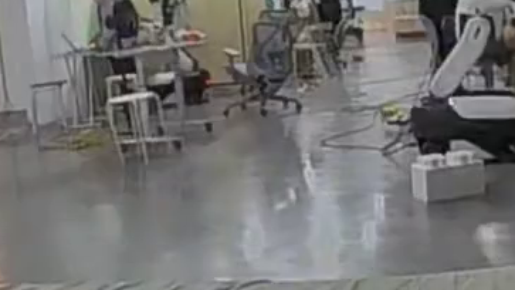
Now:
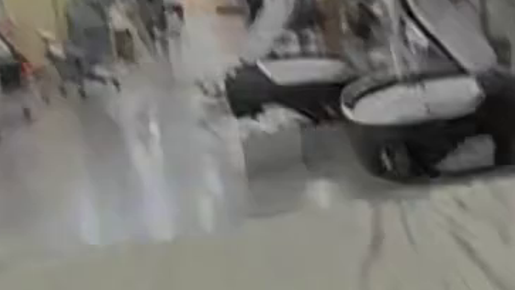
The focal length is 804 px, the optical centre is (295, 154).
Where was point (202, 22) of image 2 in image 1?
[382, 47]
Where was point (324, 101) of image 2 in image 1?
[511, 140]
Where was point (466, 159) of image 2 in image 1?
out of view
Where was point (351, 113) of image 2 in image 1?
out of view
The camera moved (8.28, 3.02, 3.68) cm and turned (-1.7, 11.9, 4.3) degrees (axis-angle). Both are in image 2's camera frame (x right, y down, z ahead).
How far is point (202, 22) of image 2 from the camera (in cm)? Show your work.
In image 1: (382, 47)
Lens distortion: small
Corrected for the turn = (382, 47) rotated by (1.7, -11.9, -4.3) degrees = (205, 23)
Disparity in x = 205 − 202 = 3 px, too small to triangulate
Estimated depth ≈ 701.8 cm
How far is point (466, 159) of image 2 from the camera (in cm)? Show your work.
In image 1: out of view, so can't triangulate
Estimated depth ≈ 301.5 cm
